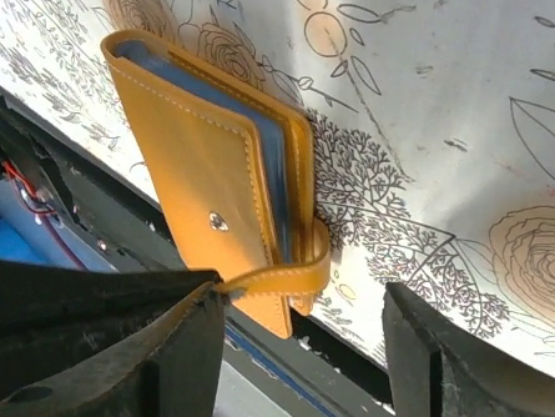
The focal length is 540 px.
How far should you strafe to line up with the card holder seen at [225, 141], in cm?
About 2.1 centimeters left.
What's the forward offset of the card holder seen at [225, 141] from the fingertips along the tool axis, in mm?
30 millimeters forward.
